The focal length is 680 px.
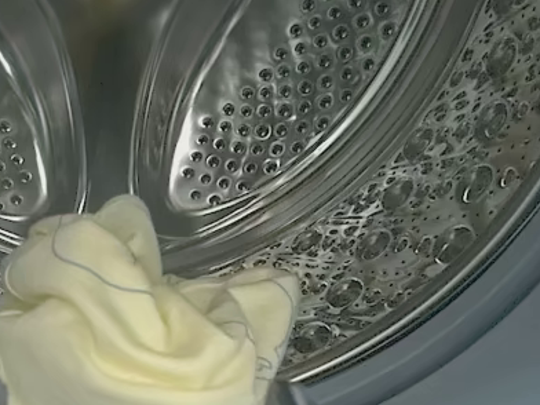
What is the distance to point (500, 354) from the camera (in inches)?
9.84

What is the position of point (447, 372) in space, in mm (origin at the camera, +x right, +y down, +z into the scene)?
(64, 64, 260)

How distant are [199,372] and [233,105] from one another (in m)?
0.338

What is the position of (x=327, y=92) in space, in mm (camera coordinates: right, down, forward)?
(40, -82, 554)

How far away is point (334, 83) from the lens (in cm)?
55.2

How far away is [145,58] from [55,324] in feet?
1.034

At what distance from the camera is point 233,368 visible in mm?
249

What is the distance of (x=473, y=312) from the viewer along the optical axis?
27.0 cm

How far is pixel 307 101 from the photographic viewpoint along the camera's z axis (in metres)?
0.554

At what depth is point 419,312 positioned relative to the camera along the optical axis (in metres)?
0.291

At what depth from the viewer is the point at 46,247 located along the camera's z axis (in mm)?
250

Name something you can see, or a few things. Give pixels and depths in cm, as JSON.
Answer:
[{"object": "clothes", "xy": [135, 358], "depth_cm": 23.2}]

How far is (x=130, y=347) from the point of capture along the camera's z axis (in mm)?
233
